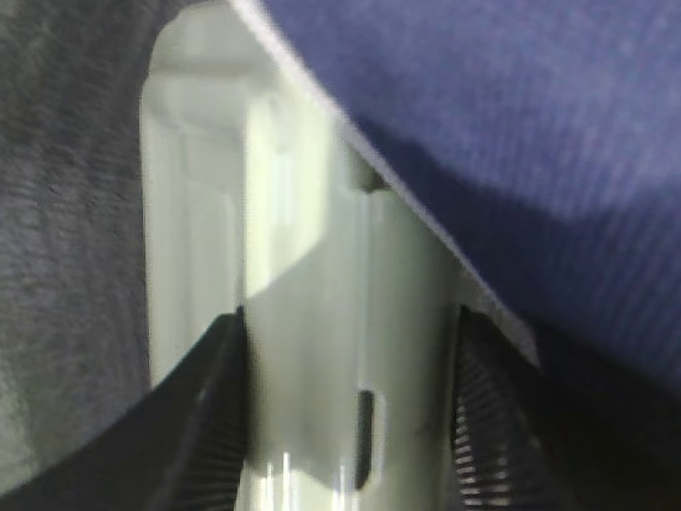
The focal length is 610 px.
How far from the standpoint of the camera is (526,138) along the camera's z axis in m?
0.084

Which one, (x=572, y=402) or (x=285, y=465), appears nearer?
(x=572, y=402)

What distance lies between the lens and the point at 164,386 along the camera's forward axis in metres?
0.089

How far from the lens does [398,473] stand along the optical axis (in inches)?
4.33

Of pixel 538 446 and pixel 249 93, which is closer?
pixel 538 446

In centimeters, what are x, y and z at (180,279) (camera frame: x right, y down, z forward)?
(-3.8, 0.6, 14.7)

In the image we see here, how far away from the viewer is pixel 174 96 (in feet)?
0.431

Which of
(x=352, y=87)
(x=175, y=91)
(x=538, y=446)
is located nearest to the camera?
(x=538, y=446)

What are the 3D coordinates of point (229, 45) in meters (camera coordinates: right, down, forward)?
(-0.021, -0.040, 0.116)

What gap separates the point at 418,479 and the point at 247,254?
0.166 feet

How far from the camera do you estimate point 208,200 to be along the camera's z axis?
0.130 meters

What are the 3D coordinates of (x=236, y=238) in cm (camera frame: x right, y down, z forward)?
(-2.1, -0.3, 12.1)

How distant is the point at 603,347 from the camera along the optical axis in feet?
0.293

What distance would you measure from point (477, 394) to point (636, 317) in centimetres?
2.6

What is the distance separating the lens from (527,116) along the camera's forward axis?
0.083 metres

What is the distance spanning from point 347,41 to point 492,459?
0.065 m

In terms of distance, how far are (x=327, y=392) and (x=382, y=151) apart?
42 millimetres

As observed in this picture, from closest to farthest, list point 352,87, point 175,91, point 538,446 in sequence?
point 538,446 → point 352,87 → point 175,91

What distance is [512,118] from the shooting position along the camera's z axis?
85mm

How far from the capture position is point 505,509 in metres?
0.083

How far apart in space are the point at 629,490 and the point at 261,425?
6.6cm

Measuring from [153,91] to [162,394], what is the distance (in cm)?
8.1

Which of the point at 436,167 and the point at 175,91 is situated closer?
the point at 436,167
